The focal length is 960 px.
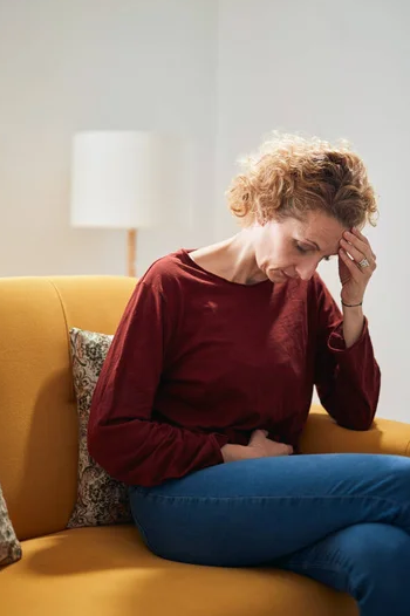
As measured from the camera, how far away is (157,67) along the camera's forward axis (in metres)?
3.77

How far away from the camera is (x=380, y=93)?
3391 mm

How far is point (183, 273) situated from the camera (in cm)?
196

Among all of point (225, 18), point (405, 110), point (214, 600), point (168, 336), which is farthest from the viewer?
point (225, 18)

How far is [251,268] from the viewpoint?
2.03 metres

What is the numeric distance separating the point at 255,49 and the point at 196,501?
2485 millimetres

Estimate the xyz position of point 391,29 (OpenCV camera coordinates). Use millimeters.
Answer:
(654, -974, 3342)

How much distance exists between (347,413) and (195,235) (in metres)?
1.95

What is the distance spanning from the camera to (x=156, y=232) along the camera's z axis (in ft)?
12.6

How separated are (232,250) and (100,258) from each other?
1704mm

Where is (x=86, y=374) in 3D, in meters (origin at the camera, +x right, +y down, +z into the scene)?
(-0.25, 0.14, 2.01)

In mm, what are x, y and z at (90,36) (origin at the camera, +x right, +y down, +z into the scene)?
(-427, -1013, 3565)

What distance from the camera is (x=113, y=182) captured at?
10.1 feet

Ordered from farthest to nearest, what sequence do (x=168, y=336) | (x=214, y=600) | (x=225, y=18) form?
(x=225, y=18) > (x=168, y=336) > (x=214, y=600)

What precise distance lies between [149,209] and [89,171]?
226 mm

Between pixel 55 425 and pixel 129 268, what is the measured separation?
4.70 ft

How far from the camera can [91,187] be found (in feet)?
10.1

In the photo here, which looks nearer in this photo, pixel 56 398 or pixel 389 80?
pixel 56 398

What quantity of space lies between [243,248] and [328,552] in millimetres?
665

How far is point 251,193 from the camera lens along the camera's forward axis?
196 cm

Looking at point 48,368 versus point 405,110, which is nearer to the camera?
point 48,368

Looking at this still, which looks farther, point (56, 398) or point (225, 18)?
point (225, 18)

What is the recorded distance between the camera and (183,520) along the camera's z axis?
69.4 inches
